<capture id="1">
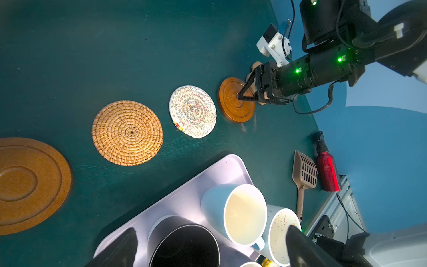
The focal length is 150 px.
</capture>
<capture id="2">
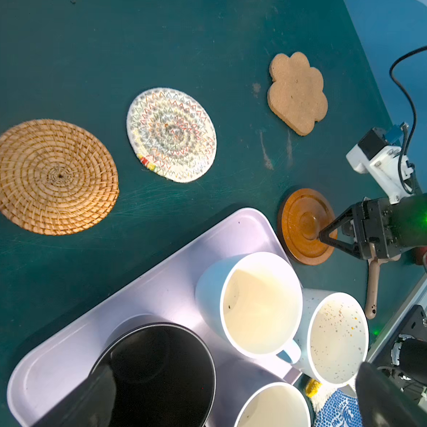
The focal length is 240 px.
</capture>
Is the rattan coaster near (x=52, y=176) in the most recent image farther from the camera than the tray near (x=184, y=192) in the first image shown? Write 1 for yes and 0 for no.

0

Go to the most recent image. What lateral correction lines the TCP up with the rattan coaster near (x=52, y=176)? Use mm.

Left: 170 mm.

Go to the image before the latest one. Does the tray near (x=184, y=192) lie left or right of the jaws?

Left.

